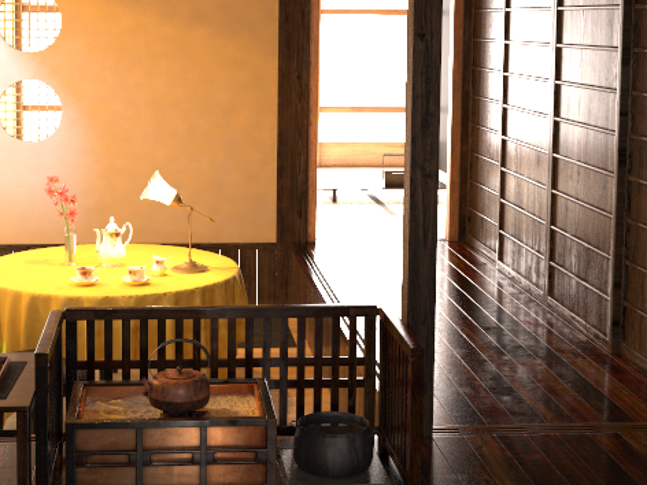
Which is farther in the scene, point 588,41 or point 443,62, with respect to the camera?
point 443,62

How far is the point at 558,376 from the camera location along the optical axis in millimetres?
5342

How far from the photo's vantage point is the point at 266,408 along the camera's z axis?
3.85m

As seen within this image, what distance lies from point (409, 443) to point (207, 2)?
4738 mm

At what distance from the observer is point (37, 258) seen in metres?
6.34

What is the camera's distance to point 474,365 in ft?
18.0

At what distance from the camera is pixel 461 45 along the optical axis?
824cm

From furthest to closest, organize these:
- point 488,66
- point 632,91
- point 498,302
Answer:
point 488,66 → point 498,302 → point 632,91

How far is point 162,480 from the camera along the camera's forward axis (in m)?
3.78

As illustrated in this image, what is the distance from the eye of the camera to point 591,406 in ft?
16.2

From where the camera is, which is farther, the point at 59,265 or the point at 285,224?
the point at 285,224

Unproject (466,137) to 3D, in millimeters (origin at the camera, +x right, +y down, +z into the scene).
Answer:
(981, -722, 8350)

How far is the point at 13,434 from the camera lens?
3731 mm

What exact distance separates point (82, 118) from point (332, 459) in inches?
181

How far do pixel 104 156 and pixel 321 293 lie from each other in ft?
6.87

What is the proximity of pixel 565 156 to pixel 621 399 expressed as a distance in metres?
1.63

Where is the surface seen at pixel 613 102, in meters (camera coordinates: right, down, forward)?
(1.33, -0.65, 5.62)

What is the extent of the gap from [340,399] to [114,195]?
2.71 m

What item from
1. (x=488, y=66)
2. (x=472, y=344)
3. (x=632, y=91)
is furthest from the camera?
(x=488, y=66)

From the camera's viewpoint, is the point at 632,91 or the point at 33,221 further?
the point at 33,221

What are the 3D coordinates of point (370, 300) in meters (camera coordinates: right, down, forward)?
(0.25, 0.31, 6.66)

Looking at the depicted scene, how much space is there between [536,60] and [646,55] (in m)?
1.42

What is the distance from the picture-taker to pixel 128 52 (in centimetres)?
795
